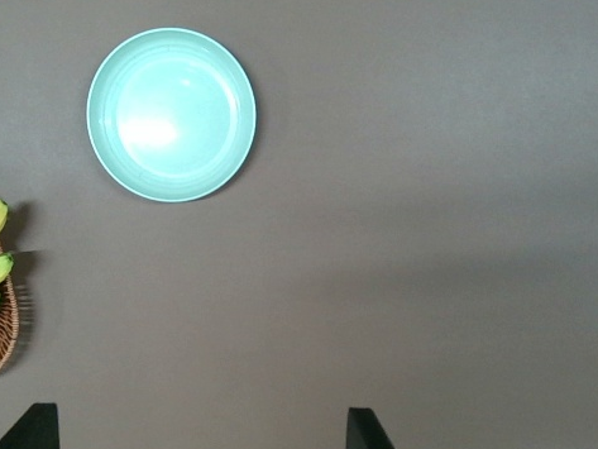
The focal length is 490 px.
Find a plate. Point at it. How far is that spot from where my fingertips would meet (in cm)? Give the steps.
Where the fingertips would meet: at (203, 436), depth ≈ 16.4 cm
Plate: at (172, 100), depth ≈ 58.7 cm
Ahead = object depth - fingertip depth = 58.7 - 16.4 = 42.3 cm
Right of the fingertips ≈ -6.3 cm
Down from the fingertips ≈ -24.2 cm
Straight-line distance = sqrt(ahead^2 + right^2 + down^2) = sqrt(42.3^2 + (-6.3)^2 + (-24.2)^2) = 49.1 cm
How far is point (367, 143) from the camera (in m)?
0.60
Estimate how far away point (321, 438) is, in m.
0.67
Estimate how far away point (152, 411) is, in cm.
66.6
